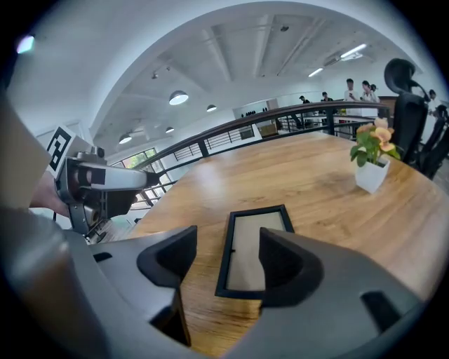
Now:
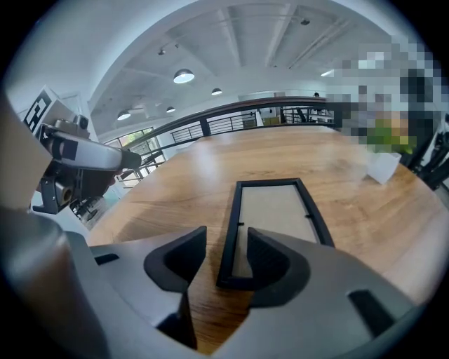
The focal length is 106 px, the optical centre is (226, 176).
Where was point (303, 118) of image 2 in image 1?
[298, 121]
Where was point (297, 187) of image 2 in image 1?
[281, 214]
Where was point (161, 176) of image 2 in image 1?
[167, 205]
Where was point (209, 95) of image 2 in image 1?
[204, 112]
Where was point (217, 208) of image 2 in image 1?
[215, 237]
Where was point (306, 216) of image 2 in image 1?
hidden
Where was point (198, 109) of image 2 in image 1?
[196, 129]
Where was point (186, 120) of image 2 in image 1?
[187, 142]
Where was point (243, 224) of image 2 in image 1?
[234, 250]
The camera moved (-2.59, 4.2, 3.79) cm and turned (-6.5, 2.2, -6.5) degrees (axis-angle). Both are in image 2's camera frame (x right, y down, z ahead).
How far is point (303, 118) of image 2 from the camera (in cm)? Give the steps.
Match in image 1: (298, 121)
Lens distortion: too large to triangulate
Depth by eye ≈ 316.8 cm
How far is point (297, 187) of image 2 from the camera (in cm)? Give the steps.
Match in image 1: (281, 214)
Lens distortion: too large to triangulate
Depth by eye ≈ 15.2 cm
